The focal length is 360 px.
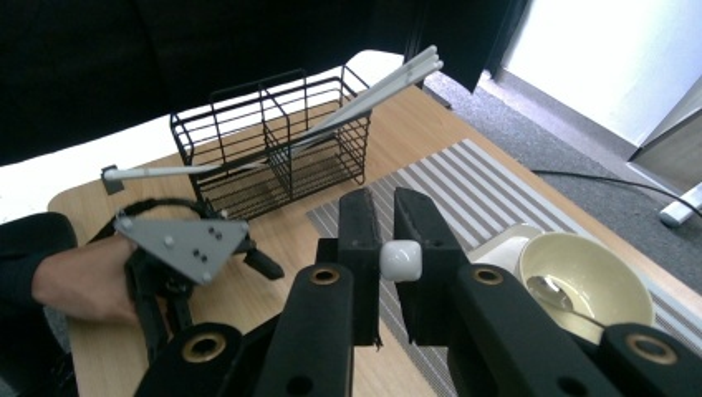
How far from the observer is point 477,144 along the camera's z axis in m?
0.58

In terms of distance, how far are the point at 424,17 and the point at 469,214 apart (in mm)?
1226

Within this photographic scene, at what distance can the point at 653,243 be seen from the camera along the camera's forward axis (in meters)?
1.24

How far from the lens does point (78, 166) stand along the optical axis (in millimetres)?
1333

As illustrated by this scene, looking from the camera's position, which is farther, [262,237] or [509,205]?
[509,205]

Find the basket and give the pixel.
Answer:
(274,138)

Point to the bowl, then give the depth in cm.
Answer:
(590,277), 38.0 cm

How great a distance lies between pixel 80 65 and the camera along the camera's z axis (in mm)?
1005

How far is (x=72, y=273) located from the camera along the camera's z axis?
0.911 feet

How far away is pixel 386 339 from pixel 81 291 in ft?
0.88

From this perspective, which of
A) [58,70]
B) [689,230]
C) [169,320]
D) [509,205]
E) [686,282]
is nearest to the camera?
[169,320]

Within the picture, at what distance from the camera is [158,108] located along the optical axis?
1228mm

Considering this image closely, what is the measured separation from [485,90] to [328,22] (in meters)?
0.90

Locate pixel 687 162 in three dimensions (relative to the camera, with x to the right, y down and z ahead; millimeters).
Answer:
(1390, -144, 1472)

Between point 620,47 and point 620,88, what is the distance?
0.16 meters

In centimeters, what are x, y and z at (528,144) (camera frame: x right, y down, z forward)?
(77.7, -23.1, 155.8)

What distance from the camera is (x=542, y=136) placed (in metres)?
1.61

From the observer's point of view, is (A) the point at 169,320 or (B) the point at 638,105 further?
(B) the point at 638,105

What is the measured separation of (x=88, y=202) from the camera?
0.46 metres
